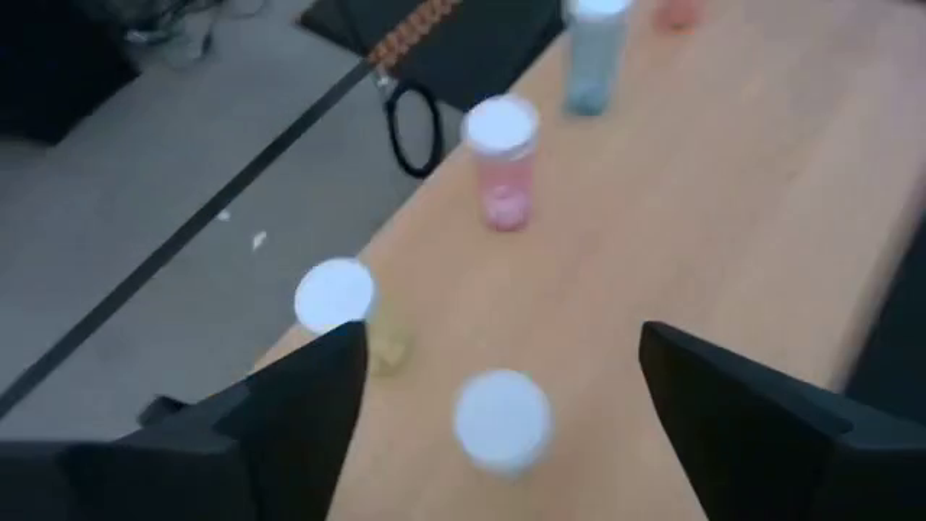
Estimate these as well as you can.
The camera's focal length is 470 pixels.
<question>Suppose this picture is shown in an ordinary, unmirrored preview. Does the white cap at pixel x=336, y=291 appear on the left or right side of the pink bottle at pixel x=502, y=122?</question>
<answer>Left.</answer>
<question>When the white cap at pixel x=336, y=291 and the pink bottle at pixel x=502, y=122 are slid together sideways, which edge of the white cap at pixel x=336, y=291 makes contact, left or right?</question>
<answer>Right.</answer>
